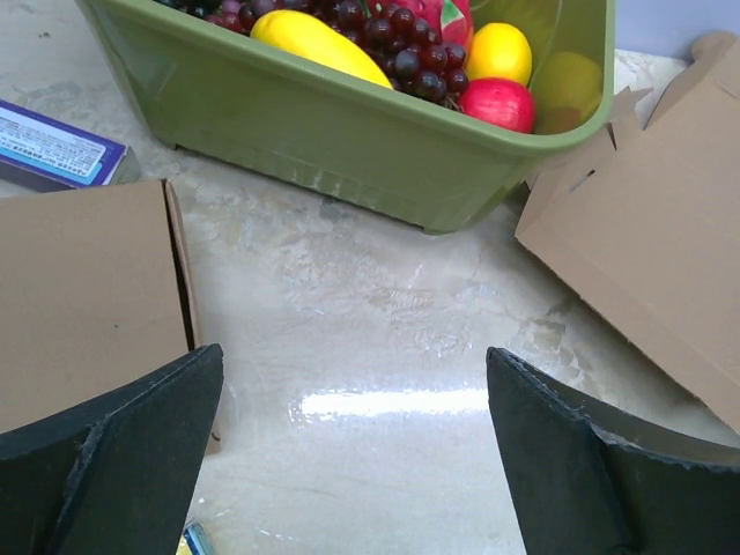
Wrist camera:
(1) Give the along-axis distance from the fingertip plane to the box @ <98, 312>. I need it in cm. Tell me briefly.
Solution: 9.1 centimeters in the pointing direction.
(2) By how much, and which way, is the box @ <98, 312> off to the side of the gripper? I need it in cm. Tell me briefly.
Solution: From here, 16.5 centimeters left.
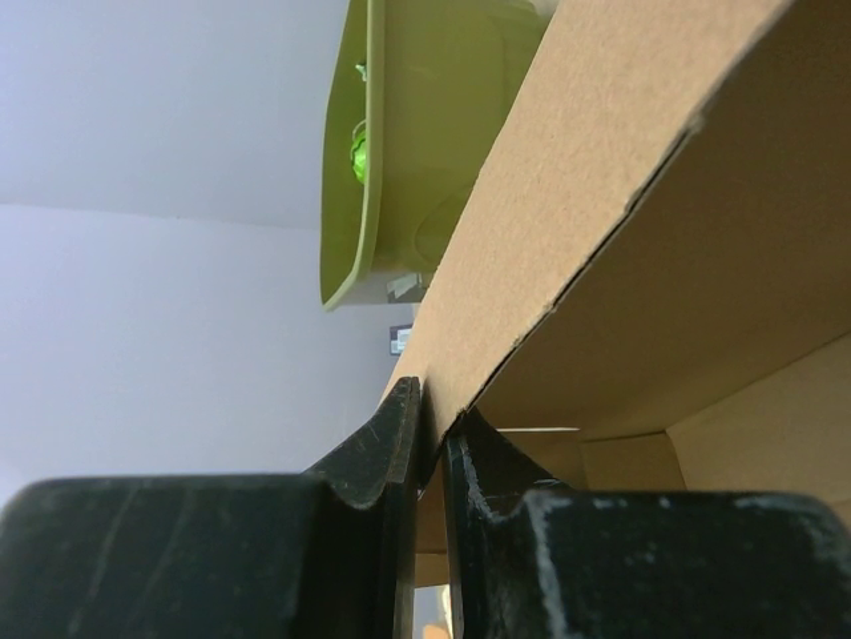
(3) Give the along-axis distance from the fingertip plane to the green tub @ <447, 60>. I need it in cm. Tell me briefly.
Solution: 31.8 centimeters in the pointing direction.
(4) By how much, and which way, is the green tub off to the side of the gripper? I need it in cm. Tell me briefly.
Solution: From here, 0.9 centimeters right.
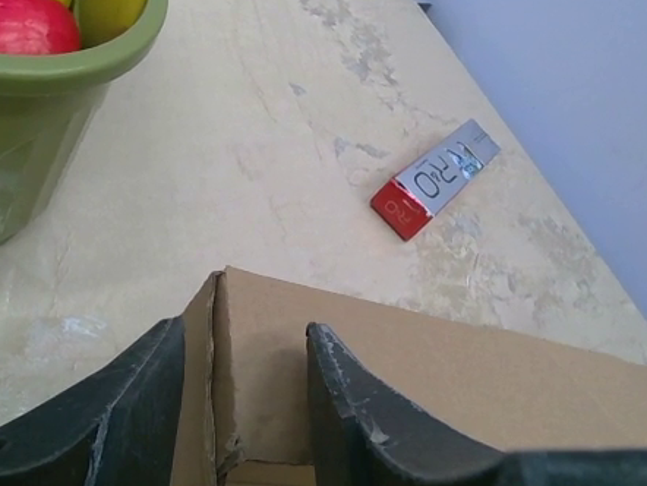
(5) Give the along-axis distance from the fingertip plane to the box @ <515, 390>. I need it in cm. Tell me briefly.
Solution: 0.8 centimeters in the pointing direction.
(6) By how much, and which way, is the box @ <515, 390> off to the side of the gripper? I need it in cm. Tell me briefly.
Solution: From here, 8.9 centimeters right.
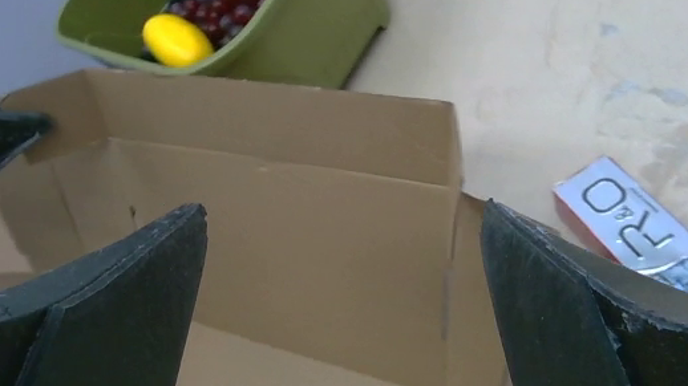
(7) Give the along-axis distance from the fingertip plane to the box @ <344, 341>. I need it in cm. Tell me briefly.
Solution: 6.2 centimeters in the pointing direction.
(8) By how much, and which way, is the green tub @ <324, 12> off to the side of the gripper? I need it in cm. Tell me briefly.
Solution: From here, 1.9 centimeters left.
